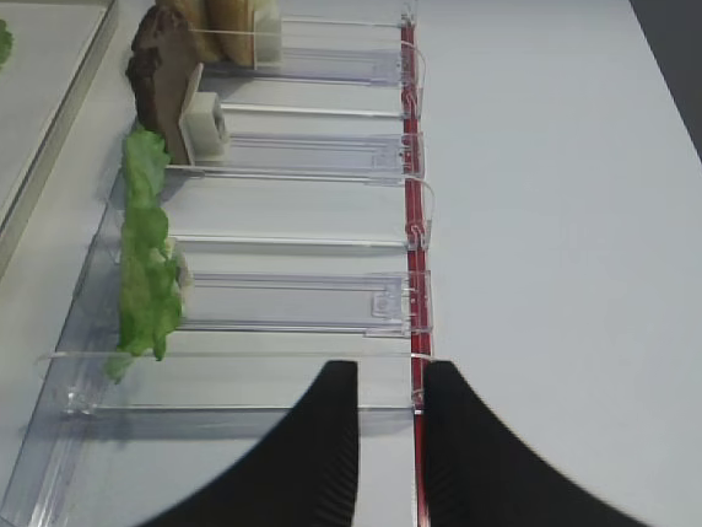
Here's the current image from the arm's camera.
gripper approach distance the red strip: 26.1 cm
